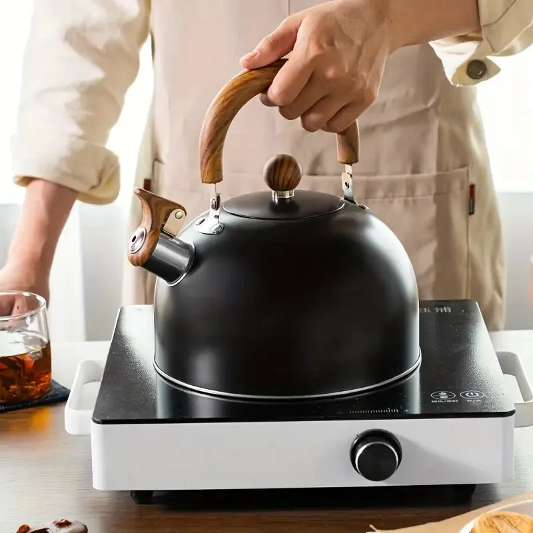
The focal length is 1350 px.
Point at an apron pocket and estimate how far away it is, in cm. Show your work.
Position in the image: (426, 225)
Opposite edges: (398, 176), (466, 297)
Span in the image = √((466 - 398)² + (297 - 176)²) = 139 px
Physical span ≈ 15.3 cm
Distance from the camera = focal length · physical span / span in the image = 1350 · 15.3 / 139 = 148.6 cm
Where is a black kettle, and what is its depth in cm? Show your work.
Position in the image: (277, 279)
Opposite edges: (138, 188), (381, 386)
Span in the image = √((381 - 138)² + (386 - 188)²) = 313 px
Physical span ≈ 23.5 cm
Distance from the camera = focal length · physical span / span in the image = 1350 · 23.5 / 313 = 101.4 cm
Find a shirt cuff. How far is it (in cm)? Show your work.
Position in the image: (67, 165)
Opposite edges: (11, 148), (119, 181)
Span in the image = √((119 - 11)² + (181 - 148)²) = 113 px
Physical span ≈ 12.0 cm
Distance from the camera = focal length · physical span / span in the image = 1350 · 12.0 / 113 = 143.4 cm
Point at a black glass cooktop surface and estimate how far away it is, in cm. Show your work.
Position in the image: (416, 396)
Opposite edges: (102, 386), (499, 373)
Span in the image = √((499 - 102)² + (386 - 373)²) = 397 px
Physical span ≈ 30.0 cm
Distance from the camera = focal length · physical span / span in the image = 1350 · 30.0 / 397 = 102.0 cm
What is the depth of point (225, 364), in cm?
100.3
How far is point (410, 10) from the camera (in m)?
1.15
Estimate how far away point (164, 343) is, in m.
1.04
